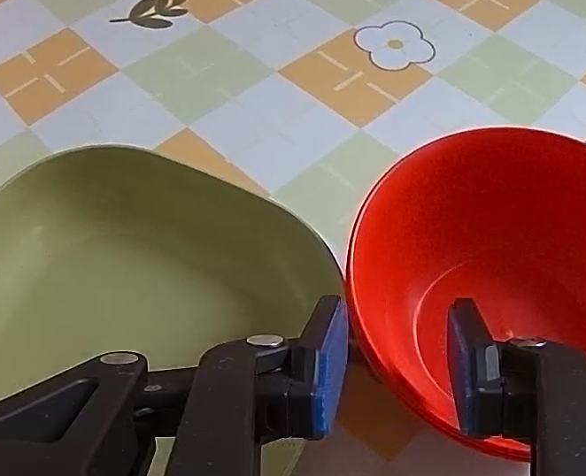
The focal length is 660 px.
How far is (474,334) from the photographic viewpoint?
0.121m

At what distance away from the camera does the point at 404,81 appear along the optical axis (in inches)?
12.71

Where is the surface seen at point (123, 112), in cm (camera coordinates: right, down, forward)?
(-8.3, -5.8, 30.9)

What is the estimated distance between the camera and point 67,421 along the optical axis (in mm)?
89

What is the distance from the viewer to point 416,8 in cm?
36.0

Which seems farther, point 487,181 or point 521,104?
point 521,104

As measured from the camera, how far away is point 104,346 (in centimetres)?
23.6

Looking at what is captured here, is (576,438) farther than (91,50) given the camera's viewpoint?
No

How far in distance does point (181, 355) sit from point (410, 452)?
0.086 meters

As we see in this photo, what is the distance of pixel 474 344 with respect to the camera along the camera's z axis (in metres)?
0.115

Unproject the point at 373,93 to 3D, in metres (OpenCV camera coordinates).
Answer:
(0.039, -0.071, 0.318)

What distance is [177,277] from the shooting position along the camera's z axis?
9.87 inches

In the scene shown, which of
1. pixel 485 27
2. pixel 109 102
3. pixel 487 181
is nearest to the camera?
pixel 487 181

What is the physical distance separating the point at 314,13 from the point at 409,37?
5.5 centimetres

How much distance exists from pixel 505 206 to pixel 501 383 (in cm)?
12.3

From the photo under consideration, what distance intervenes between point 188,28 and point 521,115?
0.601ft

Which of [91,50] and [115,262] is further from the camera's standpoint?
[91,50]

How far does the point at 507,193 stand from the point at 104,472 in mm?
173

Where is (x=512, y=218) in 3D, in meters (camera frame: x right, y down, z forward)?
(0.074, -0.006, 0.216)

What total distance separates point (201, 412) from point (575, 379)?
52mm

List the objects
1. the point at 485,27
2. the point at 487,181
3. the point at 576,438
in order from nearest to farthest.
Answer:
the point at 576,438 → the point at 487,181 → the point at 485,27

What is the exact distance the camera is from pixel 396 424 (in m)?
0.220

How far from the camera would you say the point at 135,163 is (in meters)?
0.252
